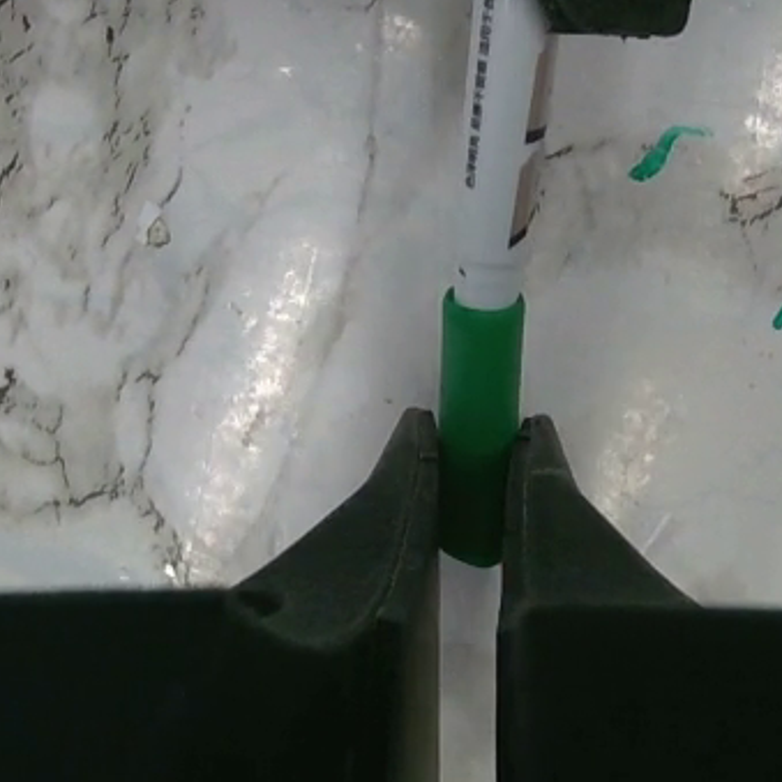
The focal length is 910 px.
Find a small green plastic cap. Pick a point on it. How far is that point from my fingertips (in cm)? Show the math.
Where the fingertips would meet: pixel (484, 436), depth ~ 14.9 cm
Small green plastic cap: pixel (478, 416), depth ~ 12.7 cm
Forward = object depth - fingertip depth = 12.7 - 14.9 = -2.2 cm
Right of the fingertips ~ 0.0 cm
Down from the fingertips ~ -0.6 cm
Straight-line distance = sqrt(forward**2 + right**2 + down**2) = sqrt((-2.2)**2 + 0.0**2 + (-0.6)**2) = 2.3 cm
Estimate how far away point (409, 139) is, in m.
0.15
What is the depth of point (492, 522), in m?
0.10
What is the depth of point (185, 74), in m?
0.15
